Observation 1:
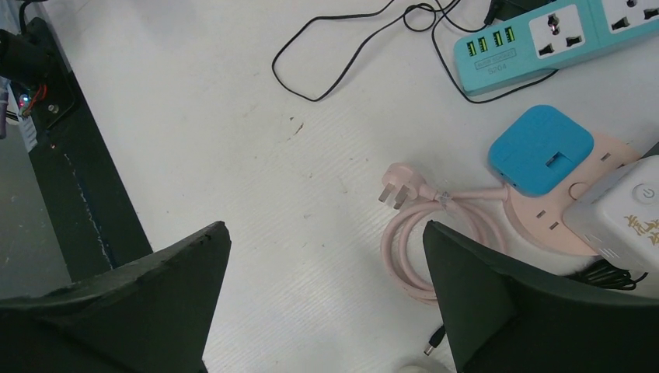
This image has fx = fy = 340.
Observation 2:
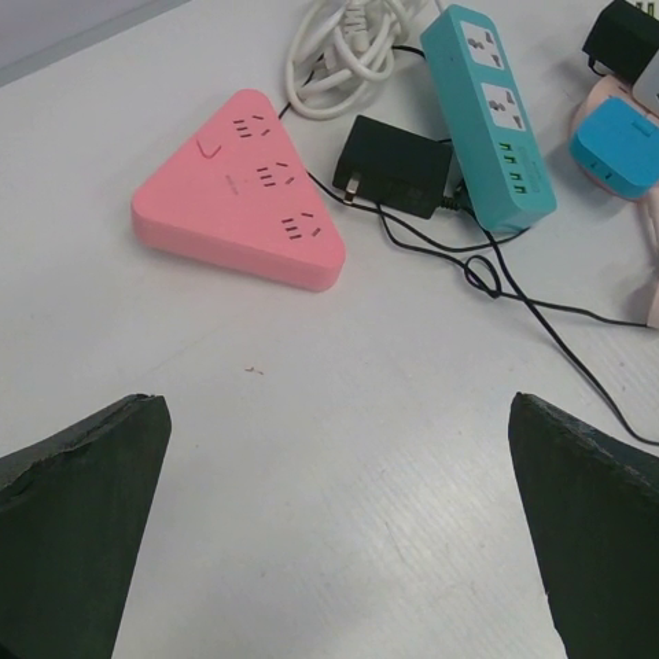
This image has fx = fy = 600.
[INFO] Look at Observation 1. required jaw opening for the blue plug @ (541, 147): 3 inches
